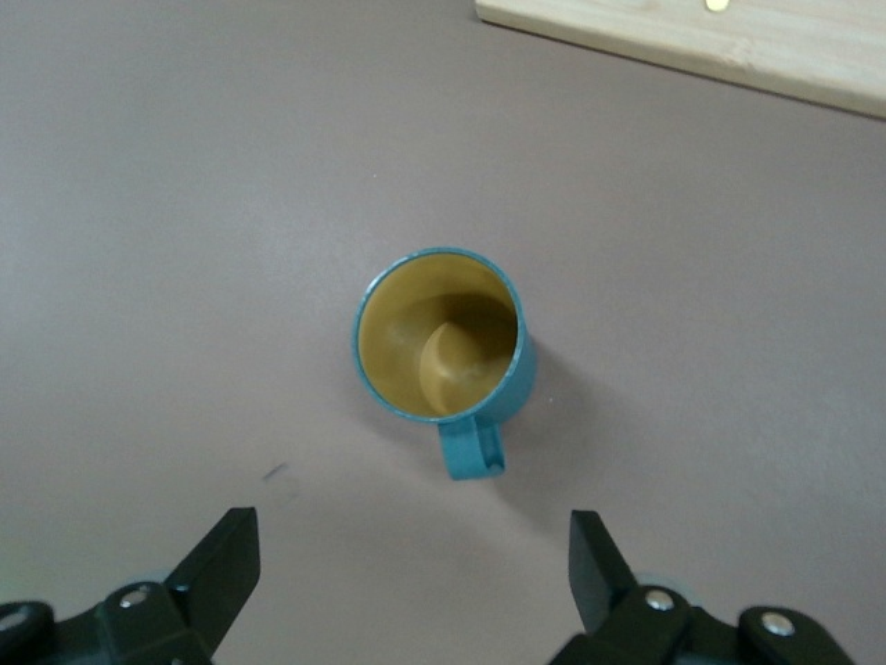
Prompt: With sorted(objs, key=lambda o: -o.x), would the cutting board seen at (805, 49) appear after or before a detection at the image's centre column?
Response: before

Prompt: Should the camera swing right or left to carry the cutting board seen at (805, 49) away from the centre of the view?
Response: left

